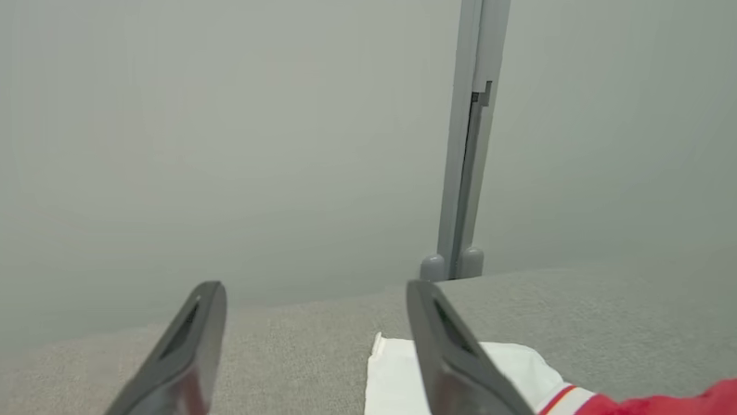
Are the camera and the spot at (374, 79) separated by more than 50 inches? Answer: No.
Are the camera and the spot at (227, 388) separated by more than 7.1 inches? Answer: Yes.
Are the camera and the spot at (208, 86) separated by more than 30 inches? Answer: No.
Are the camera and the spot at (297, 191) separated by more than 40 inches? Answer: No.
